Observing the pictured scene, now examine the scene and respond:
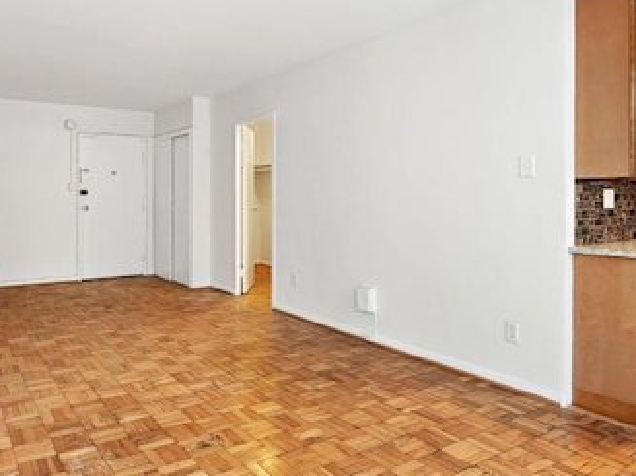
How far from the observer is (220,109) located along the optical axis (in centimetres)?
552

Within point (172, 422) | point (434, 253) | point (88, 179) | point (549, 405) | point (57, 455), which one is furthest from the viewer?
point (88, 179)

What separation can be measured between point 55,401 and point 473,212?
8.47 feet

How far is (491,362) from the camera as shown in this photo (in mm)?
3250

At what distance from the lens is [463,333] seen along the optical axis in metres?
3.38

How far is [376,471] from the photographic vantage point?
7.01 feet

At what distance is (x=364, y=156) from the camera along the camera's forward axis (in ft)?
12.9

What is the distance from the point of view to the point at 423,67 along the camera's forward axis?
3.49 m

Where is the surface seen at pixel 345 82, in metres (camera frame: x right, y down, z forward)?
(0.18, -1.21, 4.02)

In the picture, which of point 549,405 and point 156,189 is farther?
point 156,189

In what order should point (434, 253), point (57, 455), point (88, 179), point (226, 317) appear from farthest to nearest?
point (88, 179)
point (226, 317)
point (434, 253)
point (57, 455)

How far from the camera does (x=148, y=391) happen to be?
276 centimetres

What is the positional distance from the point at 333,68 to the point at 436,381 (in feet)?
7.92

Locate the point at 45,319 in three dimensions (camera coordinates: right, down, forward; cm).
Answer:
(-234, 71, 412)

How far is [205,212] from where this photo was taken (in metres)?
5.83

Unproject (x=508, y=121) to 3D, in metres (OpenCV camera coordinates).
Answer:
(1.03, -0.66, 3.09)

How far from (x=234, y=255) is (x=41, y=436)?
11.1 feet

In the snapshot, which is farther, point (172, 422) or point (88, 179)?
point (88, 179)

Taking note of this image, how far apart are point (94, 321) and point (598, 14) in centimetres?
399

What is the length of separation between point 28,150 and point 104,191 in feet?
3.36

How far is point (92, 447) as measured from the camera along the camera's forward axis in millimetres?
2114

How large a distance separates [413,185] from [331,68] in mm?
1240
